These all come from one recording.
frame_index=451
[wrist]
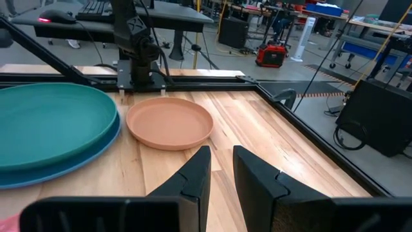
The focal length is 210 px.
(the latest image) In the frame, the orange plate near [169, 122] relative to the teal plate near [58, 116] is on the right.
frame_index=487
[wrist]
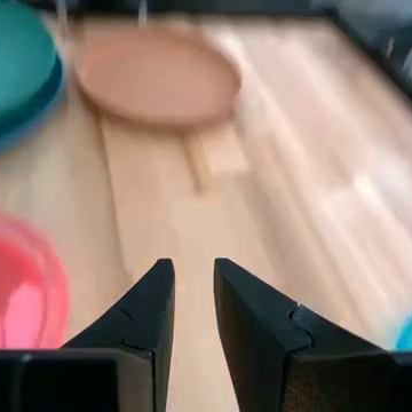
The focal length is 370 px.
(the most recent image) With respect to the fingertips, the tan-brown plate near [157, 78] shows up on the left side of the frame.
